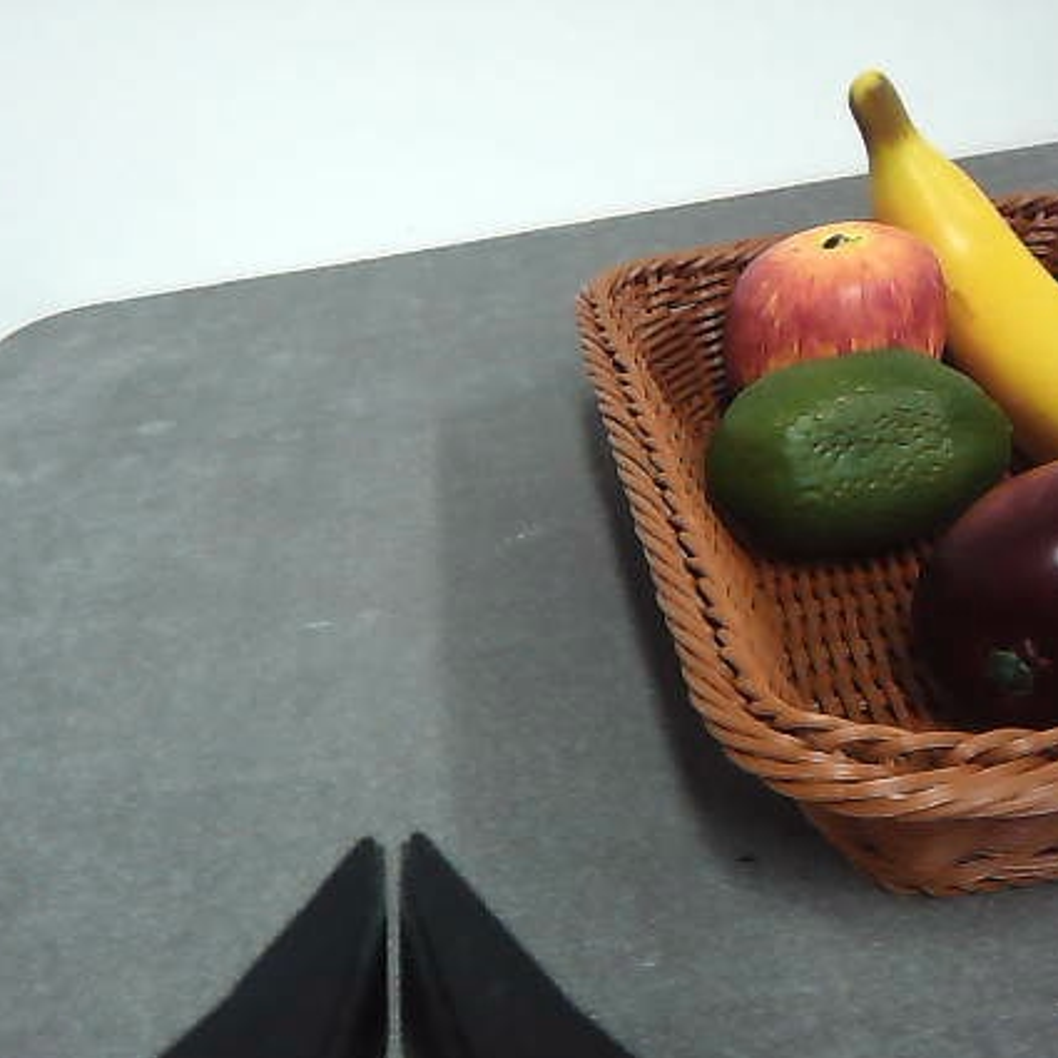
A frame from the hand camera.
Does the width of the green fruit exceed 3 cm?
yes
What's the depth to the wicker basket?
19.1 cm
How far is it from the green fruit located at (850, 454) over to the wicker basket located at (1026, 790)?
13.7 cm
